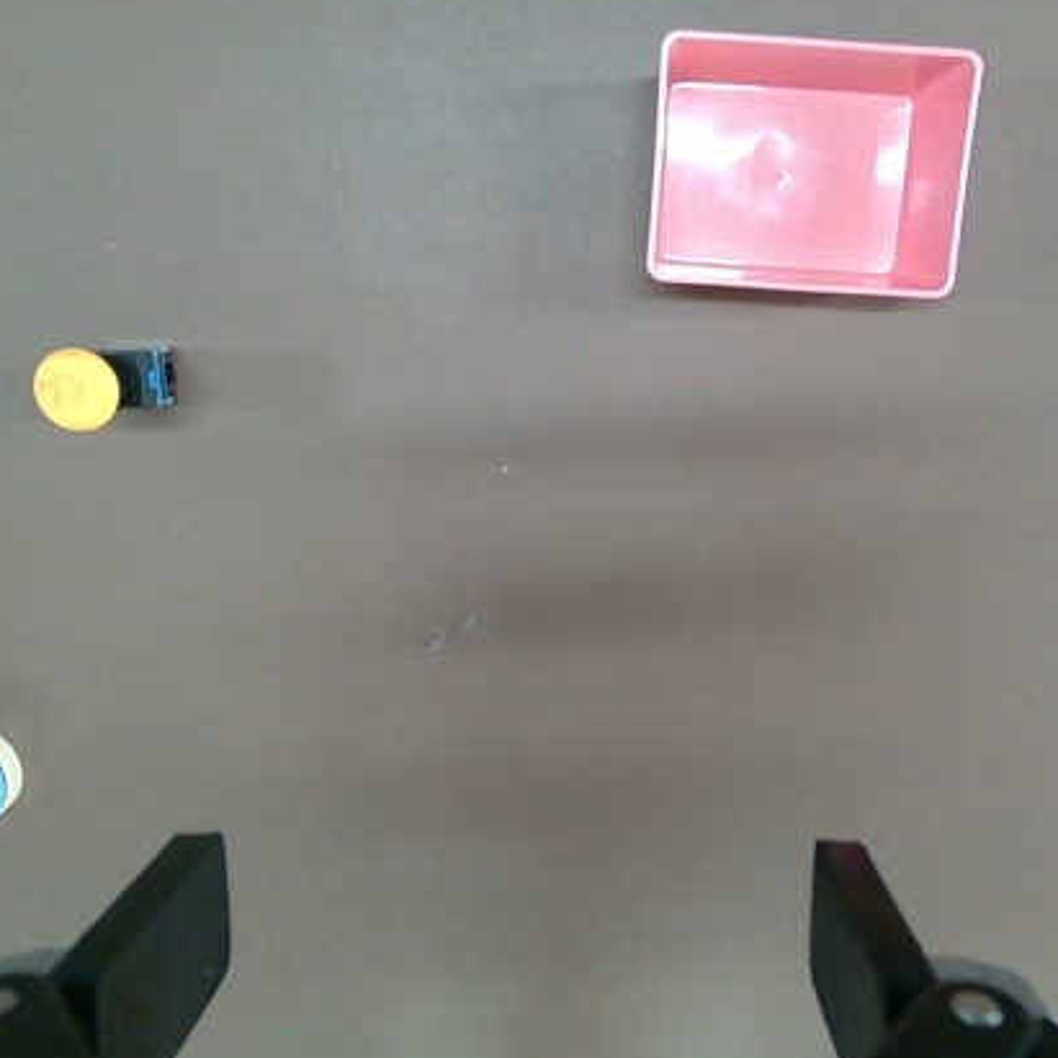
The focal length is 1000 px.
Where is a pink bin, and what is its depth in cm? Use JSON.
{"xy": [809, 166], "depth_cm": 51.7}
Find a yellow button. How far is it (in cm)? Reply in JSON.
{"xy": [78, 389], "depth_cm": 46.5}
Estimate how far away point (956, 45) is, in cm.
50.6
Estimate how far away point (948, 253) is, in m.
0.474
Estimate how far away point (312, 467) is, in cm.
55.2
